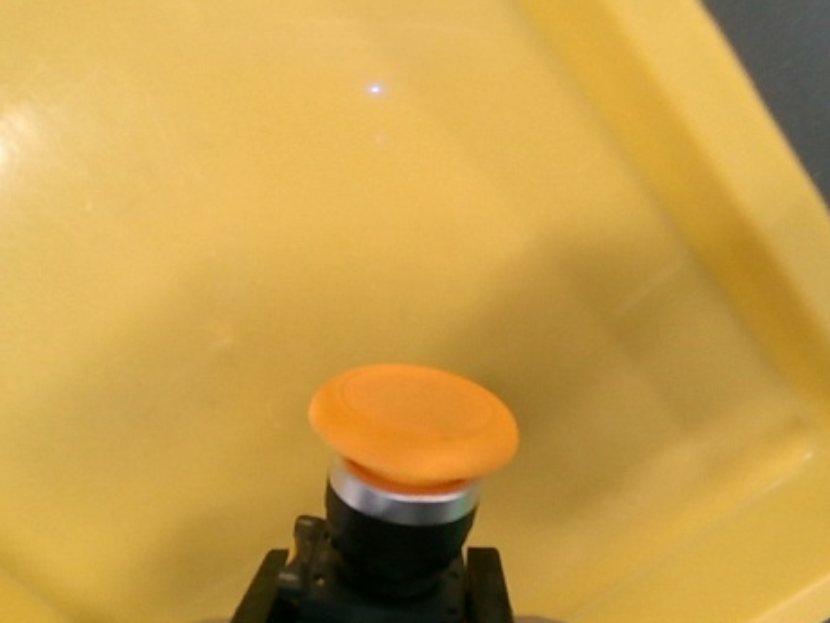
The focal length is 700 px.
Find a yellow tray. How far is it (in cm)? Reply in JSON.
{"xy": [189, 169], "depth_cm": 17.0}
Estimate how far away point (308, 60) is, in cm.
16.2
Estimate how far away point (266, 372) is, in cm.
19.1
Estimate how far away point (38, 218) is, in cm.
17.3
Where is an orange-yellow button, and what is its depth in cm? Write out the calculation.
Location: (421, 429)
Edges: (315, 428), (516, 428)
Apparent size = 516 − 315 = 201 px
Real size ≈ 4.0 cm
Depth = focal length × real size ÷ apparent size = 700 × 4.0 ÷ 201 = 13.9 cm
